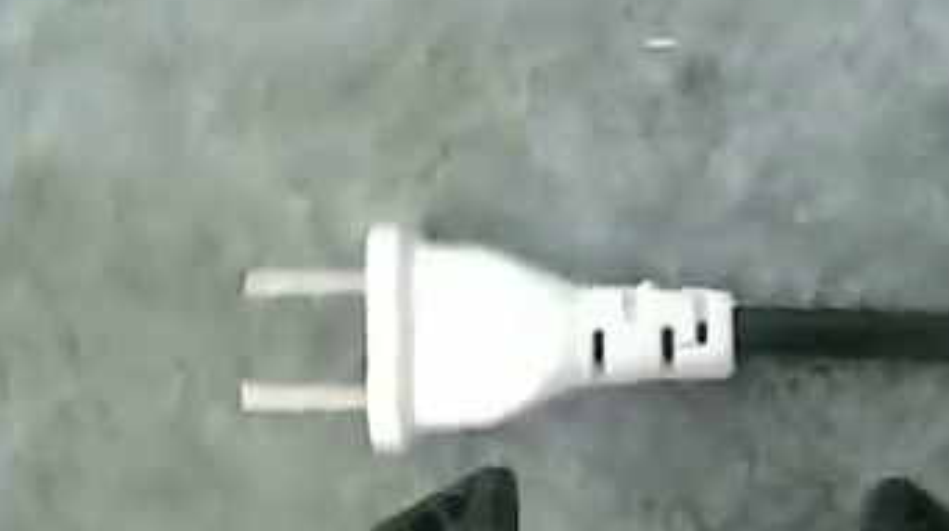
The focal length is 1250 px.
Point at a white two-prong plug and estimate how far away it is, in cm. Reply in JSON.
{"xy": [477, 332], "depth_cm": 13.4}
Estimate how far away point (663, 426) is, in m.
0.142
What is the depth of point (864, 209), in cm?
13.8
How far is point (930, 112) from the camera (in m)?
0.136
